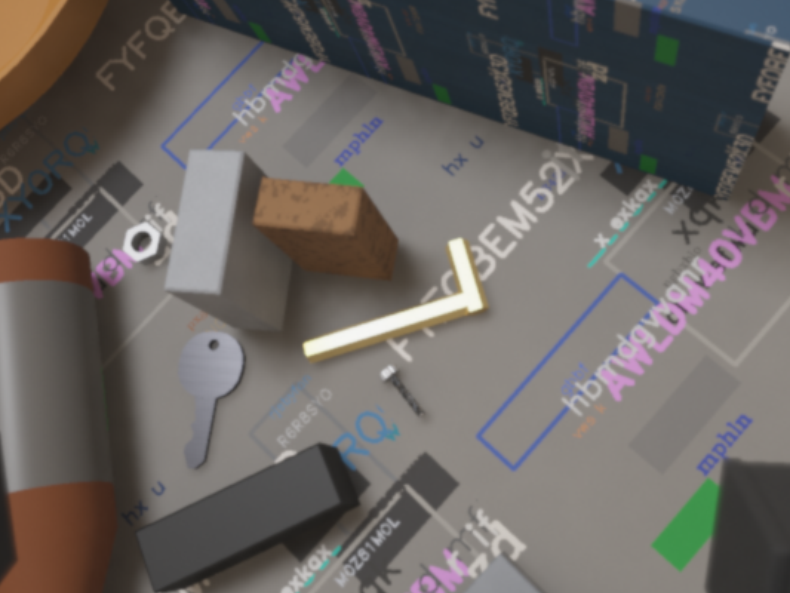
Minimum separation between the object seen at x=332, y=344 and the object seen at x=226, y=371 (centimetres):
2.3
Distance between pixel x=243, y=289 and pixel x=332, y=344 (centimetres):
4.0
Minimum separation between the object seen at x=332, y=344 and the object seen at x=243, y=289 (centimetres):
1.1
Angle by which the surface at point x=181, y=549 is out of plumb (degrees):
90
